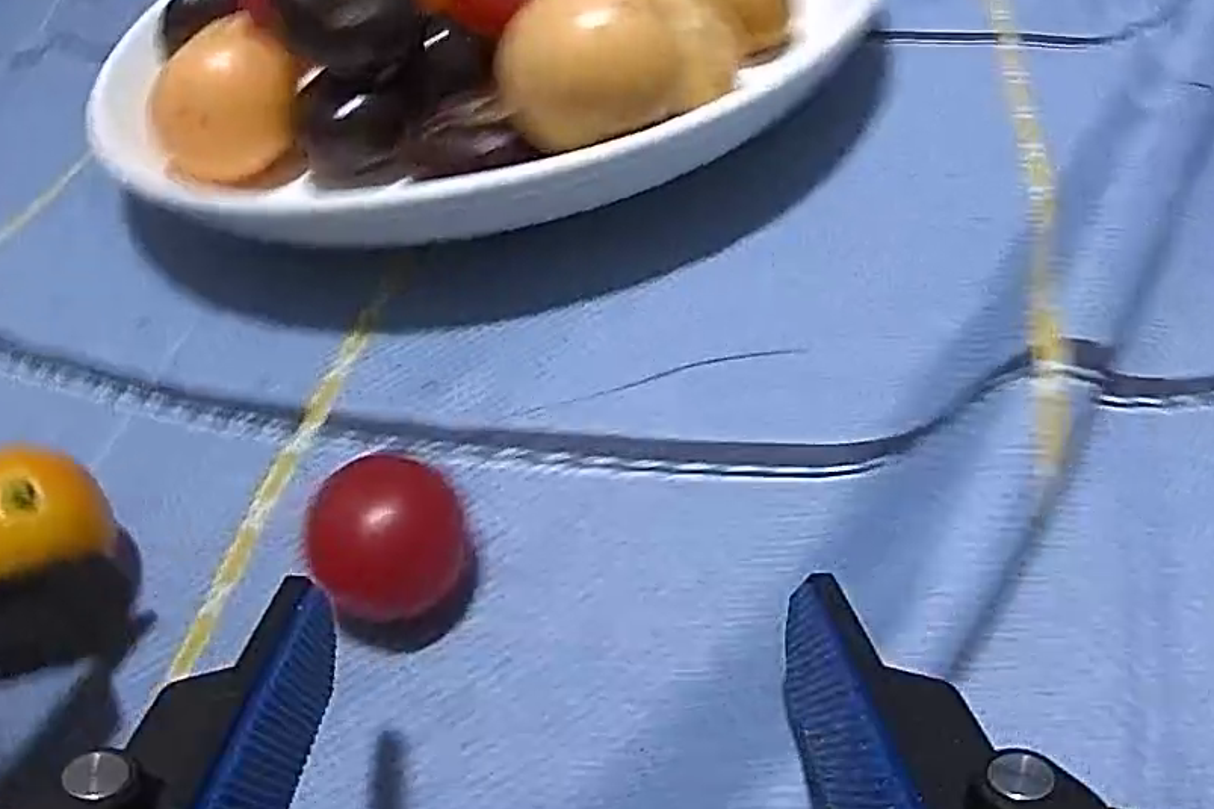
Q: Sweeping a sheet leftward across the whole view, which ends up covered first: the orange fruit at (24,511) or the red tomato at (386,525)?
A: The red tomato.
Q: Which has fewer pixel columns between it and the image's right edge: the orange fruit at (24,511) or the red tomato at (386,525)?
A: The red tomato.
